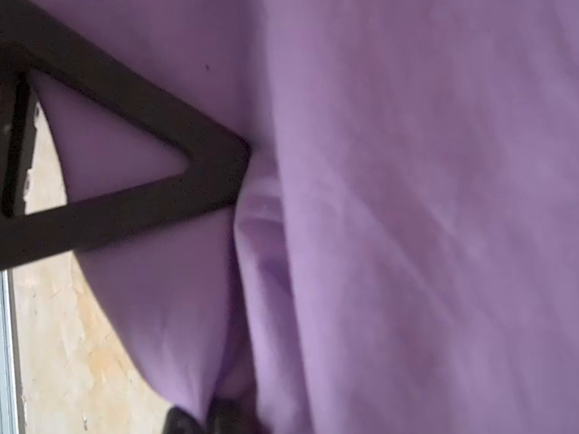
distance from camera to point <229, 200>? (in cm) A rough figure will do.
Roughly 11 cm from the viewpoint.

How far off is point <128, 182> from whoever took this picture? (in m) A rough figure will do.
Approximately 0.10 m.

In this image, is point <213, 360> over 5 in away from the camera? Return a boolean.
False

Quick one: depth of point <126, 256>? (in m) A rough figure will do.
0.10 m.

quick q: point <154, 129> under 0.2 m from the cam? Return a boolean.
True

